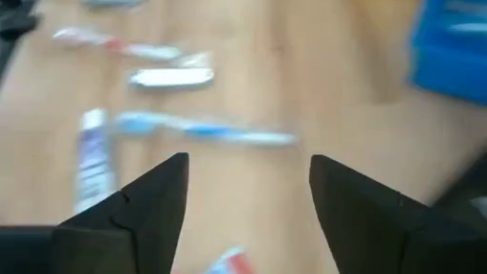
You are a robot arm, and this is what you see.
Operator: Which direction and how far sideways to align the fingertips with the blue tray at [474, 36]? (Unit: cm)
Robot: About 20.7 cm to the right.
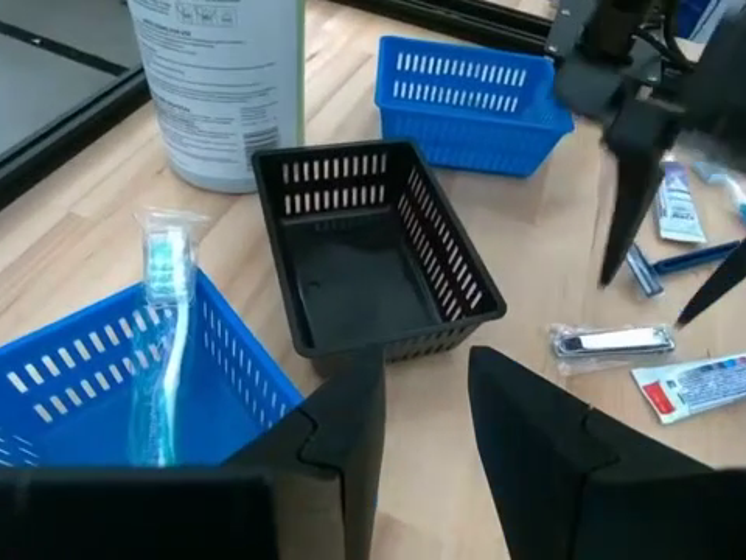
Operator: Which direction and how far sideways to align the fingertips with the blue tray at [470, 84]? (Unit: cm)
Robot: About 6.9 cm to the right.
